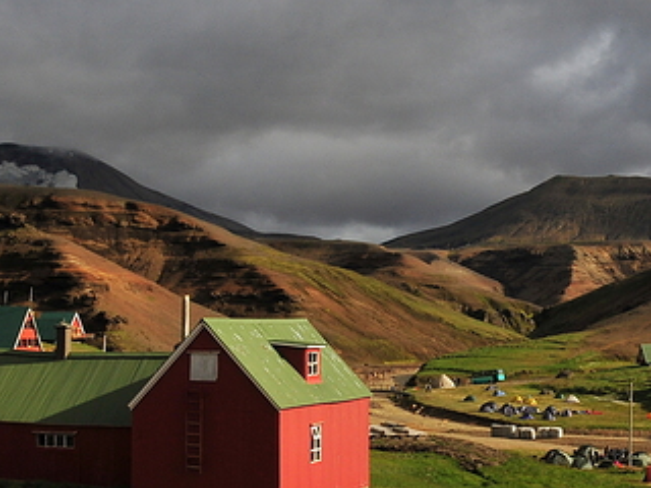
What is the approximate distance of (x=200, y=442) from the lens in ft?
142

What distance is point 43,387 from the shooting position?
163 feet

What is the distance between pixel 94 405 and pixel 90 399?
467mm

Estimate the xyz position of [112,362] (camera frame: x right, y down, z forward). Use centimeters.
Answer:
(-899, 513, 4948)

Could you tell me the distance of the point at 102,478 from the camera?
4675 cm

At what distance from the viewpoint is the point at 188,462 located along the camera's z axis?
43447 millimetres

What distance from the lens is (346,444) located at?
4712 cm

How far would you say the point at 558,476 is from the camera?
5707 centimetres

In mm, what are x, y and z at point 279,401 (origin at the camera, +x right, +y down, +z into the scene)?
(-1565, 5923, 41821)

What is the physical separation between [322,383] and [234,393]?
5069mm

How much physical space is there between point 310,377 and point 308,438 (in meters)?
3.47

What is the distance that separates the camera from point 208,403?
43315 millimetres

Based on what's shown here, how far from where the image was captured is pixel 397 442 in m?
71.9

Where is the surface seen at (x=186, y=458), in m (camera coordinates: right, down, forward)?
(-5.16, 8.24, 43.55)

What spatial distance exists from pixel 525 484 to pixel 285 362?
1558 cm

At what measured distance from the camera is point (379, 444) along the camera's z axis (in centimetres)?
7112
